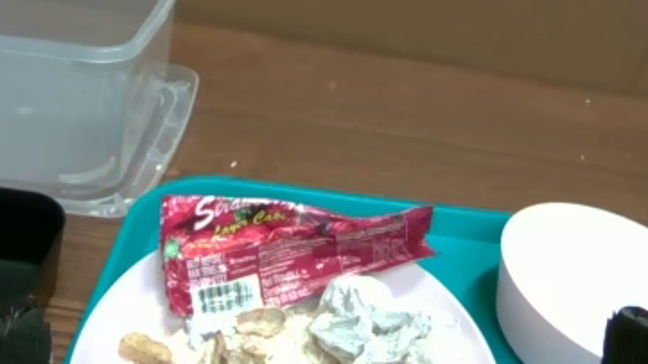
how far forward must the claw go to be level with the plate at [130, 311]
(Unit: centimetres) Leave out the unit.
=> 13.5
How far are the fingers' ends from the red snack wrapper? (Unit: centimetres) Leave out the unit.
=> 19.4
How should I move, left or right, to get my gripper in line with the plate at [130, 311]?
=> left
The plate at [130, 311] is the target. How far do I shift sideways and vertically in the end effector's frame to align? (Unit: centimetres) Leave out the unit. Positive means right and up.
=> -9.2, -12.7
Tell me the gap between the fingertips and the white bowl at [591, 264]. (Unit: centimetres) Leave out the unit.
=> 30.4
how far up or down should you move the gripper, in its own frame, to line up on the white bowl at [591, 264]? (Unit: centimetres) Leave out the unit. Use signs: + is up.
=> -15.8
